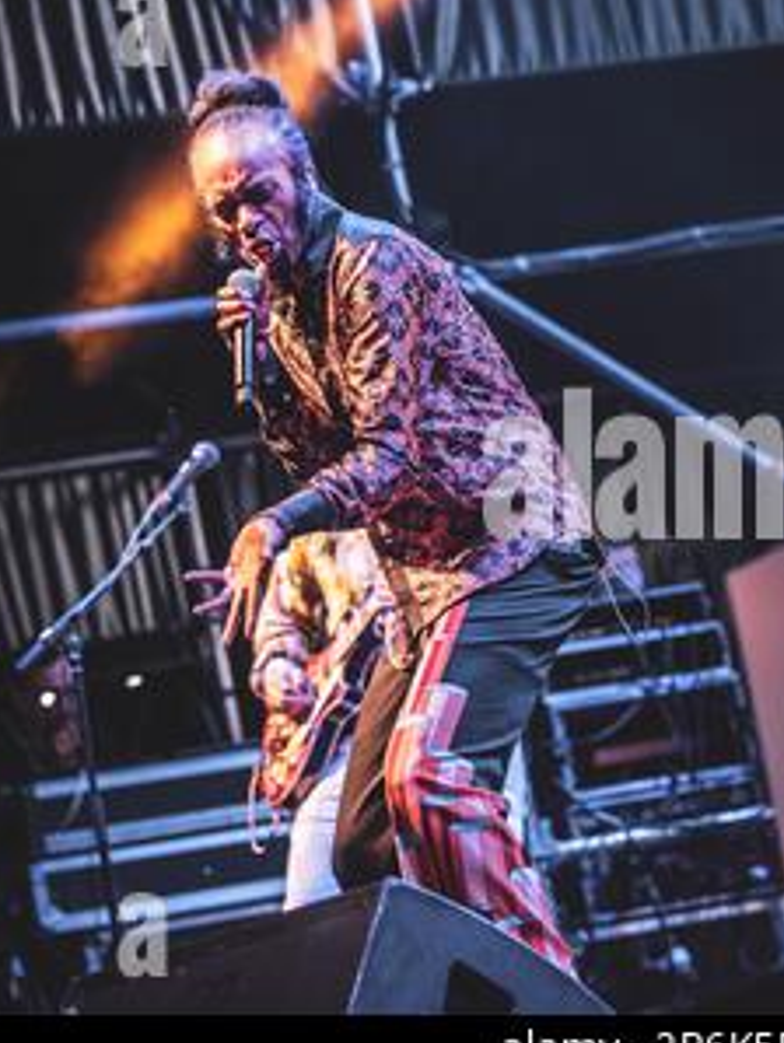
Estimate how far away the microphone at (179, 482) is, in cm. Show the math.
Edges: (217, 444), (146, 515)
Actual size across the view ≈ 24.9 cm
Apparent size = √((217 − 146)² + (515 − 444)²) = 100 px
Focal length ≈ 2890 px
Distance = focal length × actual size ÷ apparent size = 2890 × 24.9 ÷ 100 = 719.6 cm
